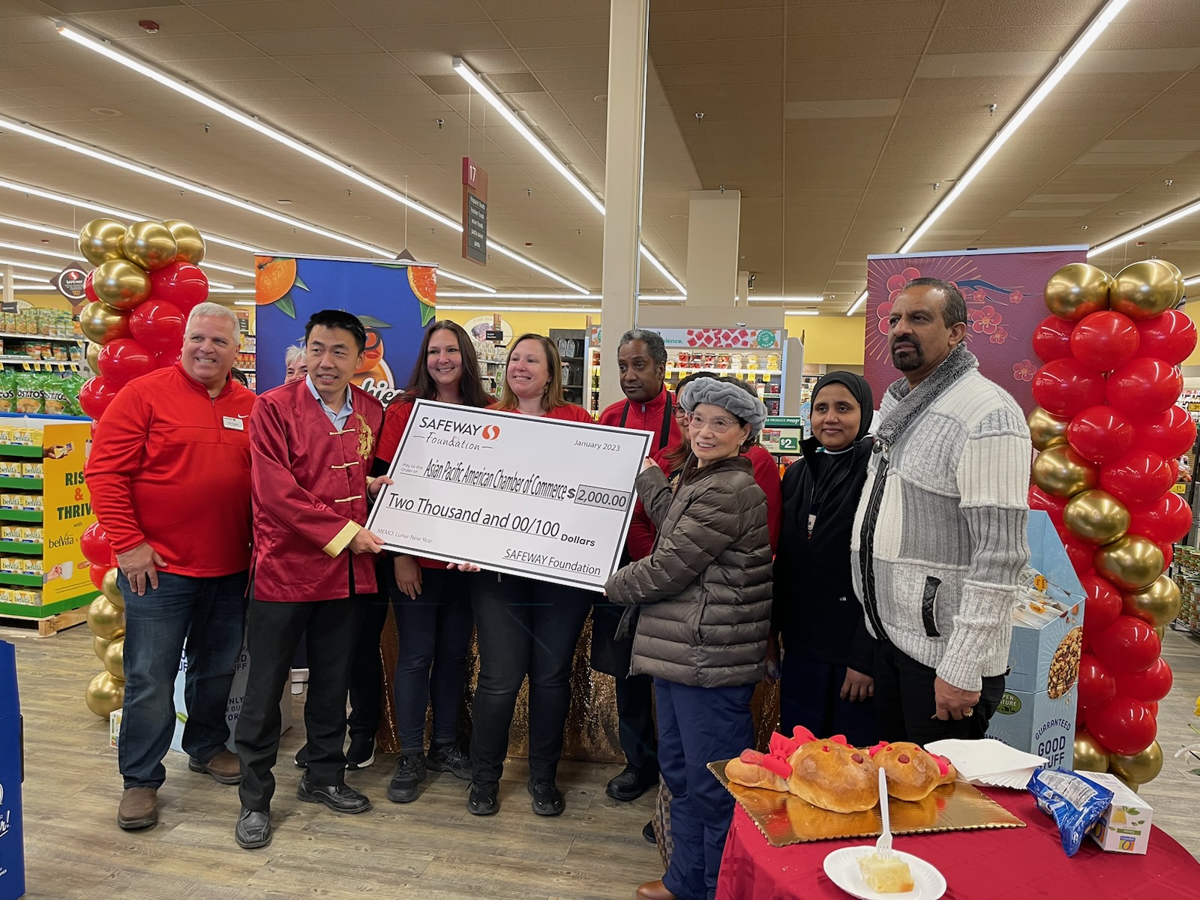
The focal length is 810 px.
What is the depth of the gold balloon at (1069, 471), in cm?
349.2
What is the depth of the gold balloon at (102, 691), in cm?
372.1
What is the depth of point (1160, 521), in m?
3.461
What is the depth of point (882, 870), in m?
1.215
